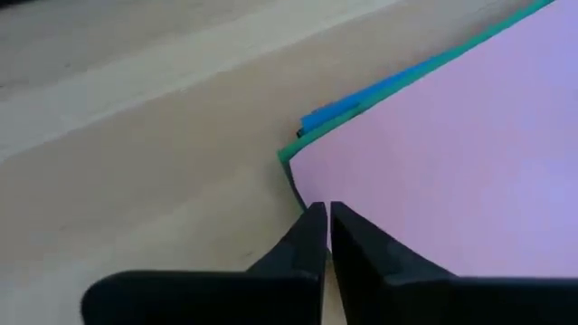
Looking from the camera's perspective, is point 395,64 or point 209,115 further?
point 395,64

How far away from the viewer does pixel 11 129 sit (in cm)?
11.4

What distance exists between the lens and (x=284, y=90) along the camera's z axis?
0.139m

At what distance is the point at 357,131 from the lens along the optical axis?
0.135 meters

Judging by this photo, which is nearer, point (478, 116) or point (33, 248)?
point (33, 248)

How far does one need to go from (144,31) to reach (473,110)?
167 mm

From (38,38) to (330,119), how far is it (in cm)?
12.6

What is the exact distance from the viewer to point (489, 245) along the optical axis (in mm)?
144

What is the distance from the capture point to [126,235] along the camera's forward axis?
0.119 metres

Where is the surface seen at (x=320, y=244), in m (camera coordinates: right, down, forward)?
(0.008, 0.020, 0.071)

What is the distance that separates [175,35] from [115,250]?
3.78 inches

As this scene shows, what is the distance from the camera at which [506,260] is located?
0.477 feet

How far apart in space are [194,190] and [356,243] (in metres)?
0.079

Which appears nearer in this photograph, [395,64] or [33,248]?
[33,248]

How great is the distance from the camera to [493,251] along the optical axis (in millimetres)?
144

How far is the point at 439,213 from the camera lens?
0.455 ft

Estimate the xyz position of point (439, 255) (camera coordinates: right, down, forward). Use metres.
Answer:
(0.071, 0.044, 0.136)

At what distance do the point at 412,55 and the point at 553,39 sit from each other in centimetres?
10.1

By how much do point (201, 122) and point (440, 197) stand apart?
0.385 feet

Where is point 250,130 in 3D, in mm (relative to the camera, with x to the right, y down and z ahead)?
(-18, -14, 133)

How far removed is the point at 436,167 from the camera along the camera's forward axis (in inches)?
5.60
